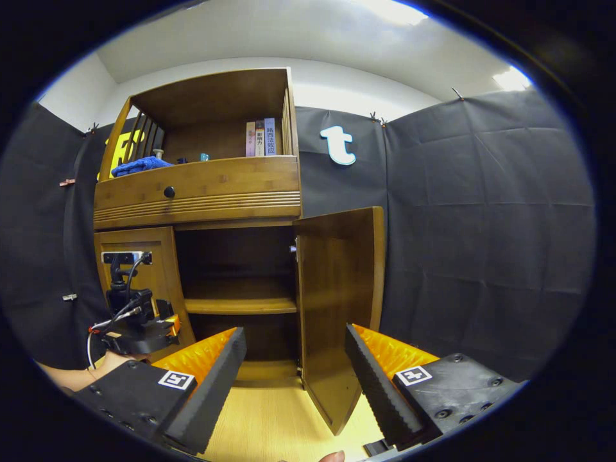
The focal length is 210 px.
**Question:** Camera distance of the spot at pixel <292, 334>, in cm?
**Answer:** Roughly 71.2 cm from the viewpoint.

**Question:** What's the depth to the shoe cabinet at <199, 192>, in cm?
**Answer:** Estimated at 38.8 cm.

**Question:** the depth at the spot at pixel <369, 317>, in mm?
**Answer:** Estimated at 166 mm.

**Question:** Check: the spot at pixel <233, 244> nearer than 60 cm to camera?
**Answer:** No

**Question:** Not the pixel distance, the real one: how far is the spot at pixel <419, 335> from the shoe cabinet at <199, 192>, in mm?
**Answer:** It comes to 1221 mm.

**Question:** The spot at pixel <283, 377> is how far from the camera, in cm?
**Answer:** Looks like 45.6 cm.

